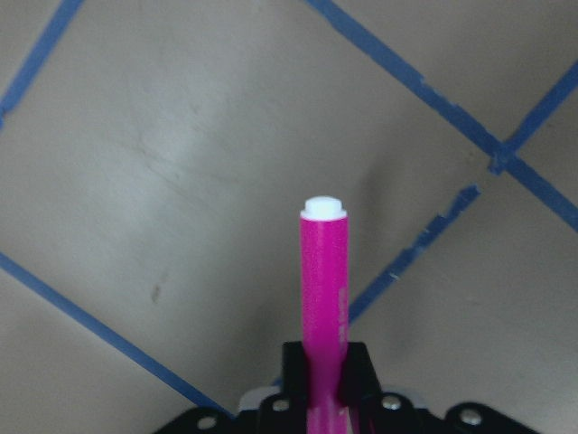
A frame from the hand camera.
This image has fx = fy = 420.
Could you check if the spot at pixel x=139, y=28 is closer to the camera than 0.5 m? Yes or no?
Yes.
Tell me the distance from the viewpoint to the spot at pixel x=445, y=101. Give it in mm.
224 mm.
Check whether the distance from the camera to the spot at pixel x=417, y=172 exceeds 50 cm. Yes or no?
No.
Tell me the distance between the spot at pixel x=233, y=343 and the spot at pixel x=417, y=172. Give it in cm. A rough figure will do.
15 cm.
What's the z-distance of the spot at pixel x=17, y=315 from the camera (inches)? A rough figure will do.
11 in.
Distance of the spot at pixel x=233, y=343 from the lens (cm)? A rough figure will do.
27 cm.
